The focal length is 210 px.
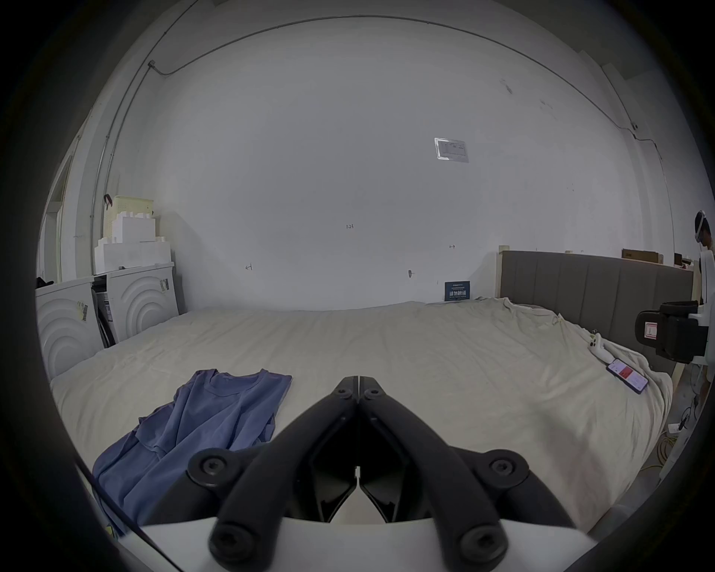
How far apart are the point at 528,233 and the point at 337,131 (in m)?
1.445

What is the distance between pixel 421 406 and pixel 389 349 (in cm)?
26.5

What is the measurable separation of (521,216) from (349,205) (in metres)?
1.185

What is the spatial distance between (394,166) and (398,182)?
10.3cm

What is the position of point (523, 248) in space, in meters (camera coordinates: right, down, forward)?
(1.153, -0.267, 1.165)

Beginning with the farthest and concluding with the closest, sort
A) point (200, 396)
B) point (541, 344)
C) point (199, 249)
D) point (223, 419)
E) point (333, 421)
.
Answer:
1. point (199, 249)
2. point (541, 344)
3. point (200, 396)
4. point (223, 419)
5. point (333, 421)

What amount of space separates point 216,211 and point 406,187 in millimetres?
1208

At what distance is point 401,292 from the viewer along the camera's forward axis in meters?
1.216

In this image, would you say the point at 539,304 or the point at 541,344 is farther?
the point at 539,304

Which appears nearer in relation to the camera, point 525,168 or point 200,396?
point 200,396

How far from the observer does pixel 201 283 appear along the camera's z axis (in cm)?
120.7

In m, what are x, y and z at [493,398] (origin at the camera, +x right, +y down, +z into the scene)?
(0.293, 0.242, 0.354)

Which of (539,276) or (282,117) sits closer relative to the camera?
(539,276)

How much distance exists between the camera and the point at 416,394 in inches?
16.26

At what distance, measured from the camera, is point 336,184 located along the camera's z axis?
1.114 metres

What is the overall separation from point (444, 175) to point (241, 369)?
1.382 m

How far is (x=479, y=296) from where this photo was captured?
1.218 m

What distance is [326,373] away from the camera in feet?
1.680

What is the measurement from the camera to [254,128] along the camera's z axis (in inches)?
40.51

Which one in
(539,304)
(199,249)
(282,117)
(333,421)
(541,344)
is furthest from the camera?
(199,249)

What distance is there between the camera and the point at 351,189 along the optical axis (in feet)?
3.673

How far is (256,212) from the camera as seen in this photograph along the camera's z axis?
113.6cm

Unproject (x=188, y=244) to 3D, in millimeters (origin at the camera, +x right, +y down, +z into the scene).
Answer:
(-1200, -297, 1160)
